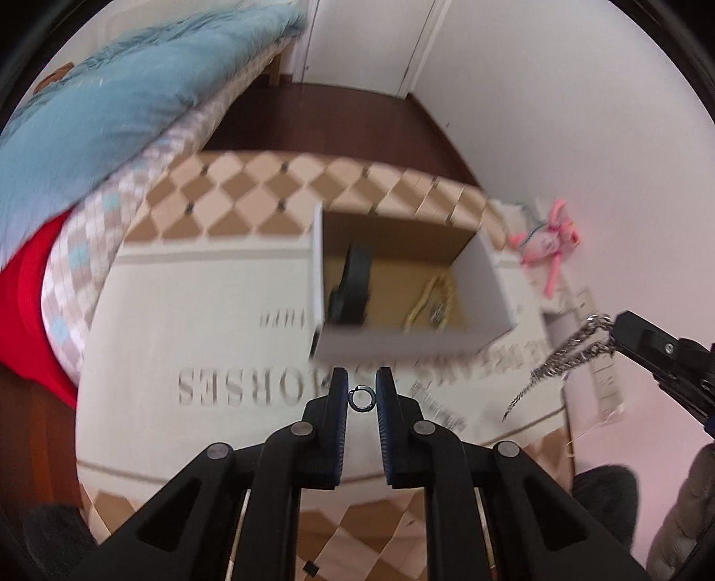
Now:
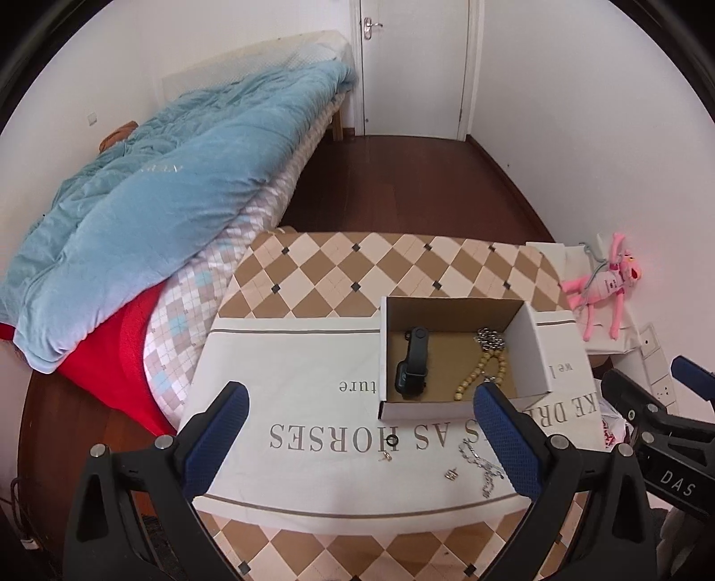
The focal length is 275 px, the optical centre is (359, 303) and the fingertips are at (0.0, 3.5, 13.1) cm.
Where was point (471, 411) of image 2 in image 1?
[424, 345]
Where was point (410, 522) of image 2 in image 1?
[360, 489]
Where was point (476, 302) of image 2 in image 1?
[423, 226]
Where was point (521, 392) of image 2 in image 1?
[474, 329]
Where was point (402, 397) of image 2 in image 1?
[338, 331]
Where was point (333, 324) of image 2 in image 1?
[254, 245]
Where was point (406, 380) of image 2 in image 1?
[345, 305]
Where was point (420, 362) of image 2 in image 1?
[361, 282]
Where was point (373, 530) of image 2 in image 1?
[321, 503]
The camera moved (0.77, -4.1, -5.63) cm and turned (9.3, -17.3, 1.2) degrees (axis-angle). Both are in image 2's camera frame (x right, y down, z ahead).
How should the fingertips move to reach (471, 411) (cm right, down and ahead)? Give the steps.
Same point in image 1: (424, 345)
Lens distortion: too large to triangulate
Depth ≈ 25.2 cm
Right of the camera ≈ 11.5 cm
Down from the camera ≈ 11.1 cm
From the fingertips = (right, down, depth) − fingertips = (11.5, 11.1, 25.2) − (0.0, 3.5, 13.1) = (11.5, 7.6, 12.1) cm
If I closed now, would that point be between the fingertips? no
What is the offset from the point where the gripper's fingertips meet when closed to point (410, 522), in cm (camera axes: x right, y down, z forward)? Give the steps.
Same point in image 1: (360, 489)
Lens distortion: too large to triangulate
Depth ≈ 21.3 cm
Right of the camera ≈ 5.2 cm
Down from the camera ≈ 22.5 cm
From the fingertips = (right, down, depth) − fingertips = (5.2, 22.5, 21.3) − (0.0, 3.5, 13.1) = (5.2, 19.0, 8.2) cm
If I closed now, would that point be between the fingertips? no
